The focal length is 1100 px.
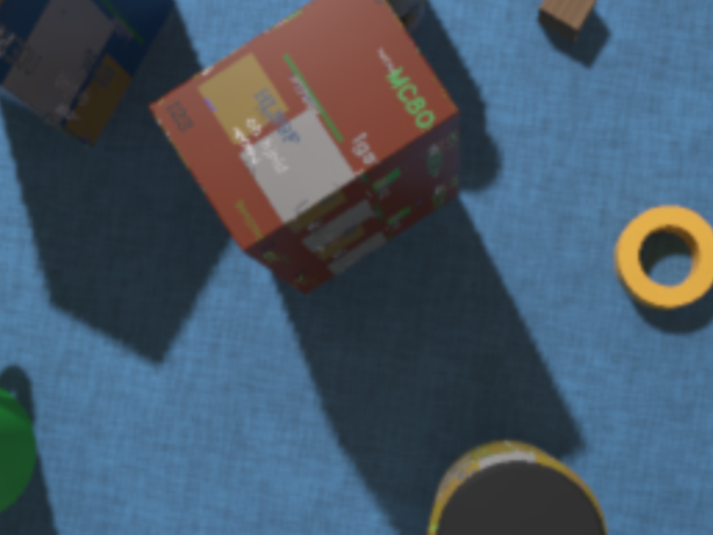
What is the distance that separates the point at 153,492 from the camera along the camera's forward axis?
58.9cm

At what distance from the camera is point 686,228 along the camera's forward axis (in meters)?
0.560

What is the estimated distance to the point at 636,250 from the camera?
561 mm

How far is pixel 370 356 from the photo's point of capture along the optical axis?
58.7 centimetres

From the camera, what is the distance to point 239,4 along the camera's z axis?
616mm

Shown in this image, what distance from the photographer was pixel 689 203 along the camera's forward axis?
580 mm

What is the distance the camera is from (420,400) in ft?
1.907

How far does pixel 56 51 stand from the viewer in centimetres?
52.5
